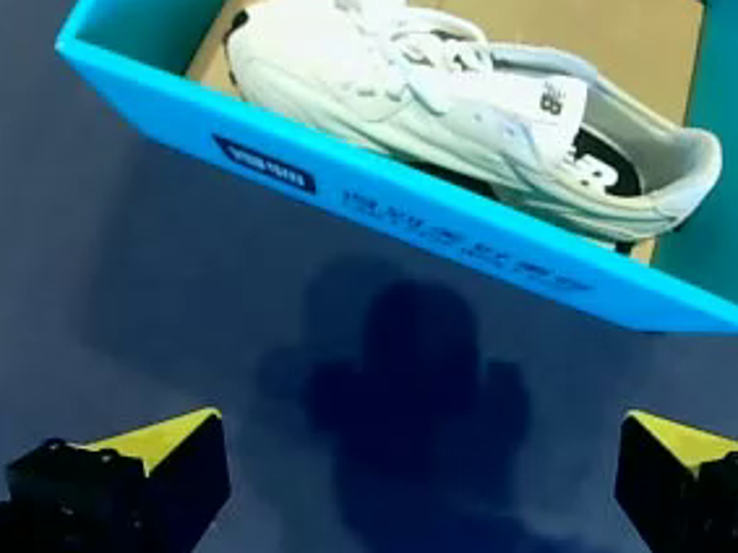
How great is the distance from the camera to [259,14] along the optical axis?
288 mm

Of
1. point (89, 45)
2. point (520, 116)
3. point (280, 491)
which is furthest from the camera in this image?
point (280, 491)

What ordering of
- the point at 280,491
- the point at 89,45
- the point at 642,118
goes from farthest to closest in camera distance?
the point at 280,491
the point at 642,118
the point at 89,45

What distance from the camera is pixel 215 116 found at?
218mm

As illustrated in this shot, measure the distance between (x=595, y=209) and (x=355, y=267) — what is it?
15.4 cm

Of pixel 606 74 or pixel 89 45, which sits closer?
pixel 89 45

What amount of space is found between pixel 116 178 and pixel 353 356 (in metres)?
0.200

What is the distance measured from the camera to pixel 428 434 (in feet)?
1.141

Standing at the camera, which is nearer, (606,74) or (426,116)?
(426,116)

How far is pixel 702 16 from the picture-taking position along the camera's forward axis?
14.52 inches

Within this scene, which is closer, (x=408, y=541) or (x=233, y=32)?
(x=233, y=32)

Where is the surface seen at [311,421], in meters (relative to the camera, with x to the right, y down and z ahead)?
(-0.038, 0.093, 0.345)

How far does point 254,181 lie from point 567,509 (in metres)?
0.313

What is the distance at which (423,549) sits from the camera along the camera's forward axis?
344 millimetres

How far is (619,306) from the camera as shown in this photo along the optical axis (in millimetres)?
293

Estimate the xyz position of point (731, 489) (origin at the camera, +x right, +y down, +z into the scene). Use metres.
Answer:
(0.050, 0.032, 0.061)

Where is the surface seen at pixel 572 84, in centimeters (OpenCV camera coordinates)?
(10.3, -9.7, 25.5)

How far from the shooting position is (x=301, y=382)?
346mm

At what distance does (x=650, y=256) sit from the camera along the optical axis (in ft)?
1.181

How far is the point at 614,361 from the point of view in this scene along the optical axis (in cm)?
35.6

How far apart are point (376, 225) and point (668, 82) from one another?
0.854ft

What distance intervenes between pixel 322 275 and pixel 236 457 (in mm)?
134

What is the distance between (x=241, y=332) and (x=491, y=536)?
218mm
